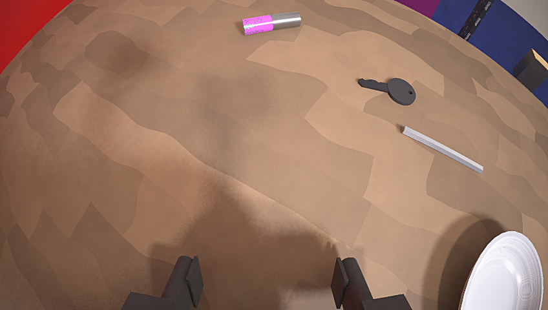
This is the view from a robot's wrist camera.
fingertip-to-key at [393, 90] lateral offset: 0.097 m to the right
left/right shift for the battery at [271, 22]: 0.003 m to the right
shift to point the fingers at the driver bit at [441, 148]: 0.124 m to the right, 0.051 m up
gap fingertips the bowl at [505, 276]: 0.176 m
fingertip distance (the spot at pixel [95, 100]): 0.187 m
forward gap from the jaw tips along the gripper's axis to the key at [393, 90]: 0.085 m
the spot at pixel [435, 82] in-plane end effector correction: 0.150 m to the right, 0.099 m up
